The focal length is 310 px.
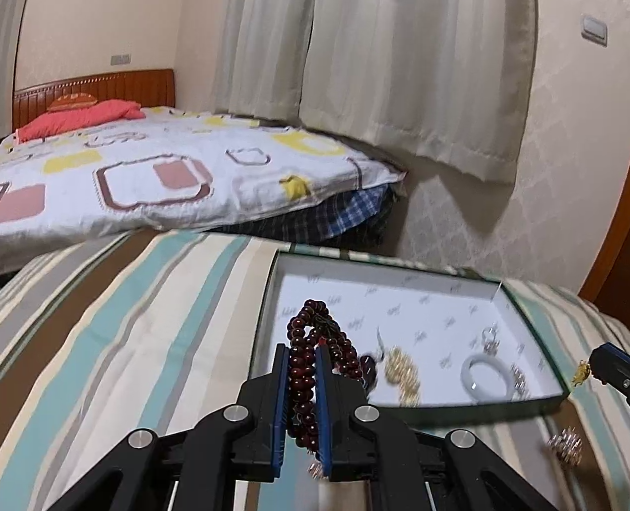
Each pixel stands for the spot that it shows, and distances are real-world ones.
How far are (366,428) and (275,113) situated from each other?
1352 millimetres

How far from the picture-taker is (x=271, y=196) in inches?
27.84

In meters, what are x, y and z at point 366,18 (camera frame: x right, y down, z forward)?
(0.180, -0.809, 0.805)

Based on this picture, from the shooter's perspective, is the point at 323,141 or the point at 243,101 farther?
the point at 243,101

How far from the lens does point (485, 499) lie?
0.039 m

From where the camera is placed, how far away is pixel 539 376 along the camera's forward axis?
0.894ft

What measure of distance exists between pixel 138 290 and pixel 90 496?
1.068 feet

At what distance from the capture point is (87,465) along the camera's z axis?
0.442ft

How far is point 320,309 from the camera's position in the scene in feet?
0.457

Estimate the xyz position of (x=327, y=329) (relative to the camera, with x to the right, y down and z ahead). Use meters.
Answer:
(0.006, 0.032, 0.133)

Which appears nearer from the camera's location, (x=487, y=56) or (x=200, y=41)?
(x=487, y=56)

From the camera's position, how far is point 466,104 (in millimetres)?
729

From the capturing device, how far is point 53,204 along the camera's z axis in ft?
1.362

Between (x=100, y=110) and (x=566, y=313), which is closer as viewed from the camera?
(x=566, y=313)

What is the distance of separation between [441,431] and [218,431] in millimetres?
233

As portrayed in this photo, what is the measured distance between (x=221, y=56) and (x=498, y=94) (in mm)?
1423

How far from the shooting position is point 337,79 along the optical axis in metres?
1.006
